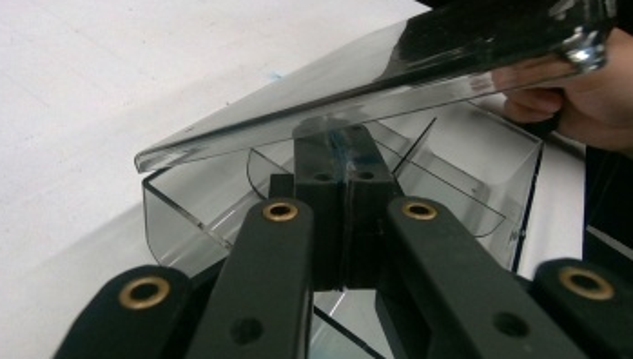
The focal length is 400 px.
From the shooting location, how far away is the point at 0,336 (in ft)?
0.408

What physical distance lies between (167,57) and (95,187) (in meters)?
0.127

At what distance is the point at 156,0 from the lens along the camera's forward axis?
0.322 meters

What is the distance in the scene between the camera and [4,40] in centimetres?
23.0

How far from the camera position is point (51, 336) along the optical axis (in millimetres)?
129

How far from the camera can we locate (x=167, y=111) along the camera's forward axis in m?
0.227

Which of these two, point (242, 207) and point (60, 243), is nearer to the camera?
point (60, 243)

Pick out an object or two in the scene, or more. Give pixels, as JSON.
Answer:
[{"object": "raised lid", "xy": [376, 69]}]

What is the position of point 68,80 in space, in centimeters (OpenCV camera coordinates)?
(-14.3, -5.7, 22.1)

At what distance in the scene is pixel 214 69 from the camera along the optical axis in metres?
0.272

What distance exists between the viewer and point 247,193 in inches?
7.83

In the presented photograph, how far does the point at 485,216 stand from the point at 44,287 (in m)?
0.223

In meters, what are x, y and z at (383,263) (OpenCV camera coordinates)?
(0.014, 0.018, 0.085)

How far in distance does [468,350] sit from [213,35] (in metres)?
0.307

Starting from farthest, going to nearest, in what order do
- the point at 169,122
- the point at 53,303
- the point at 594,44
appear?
the point at 169,122
the point at 53,303
the point at 594,44

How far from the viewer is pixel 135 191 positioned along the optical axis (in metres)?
0.180

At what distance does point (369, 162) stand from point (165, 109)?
169 mm

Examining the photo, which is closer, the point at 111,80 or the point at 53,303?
the point at 53,303
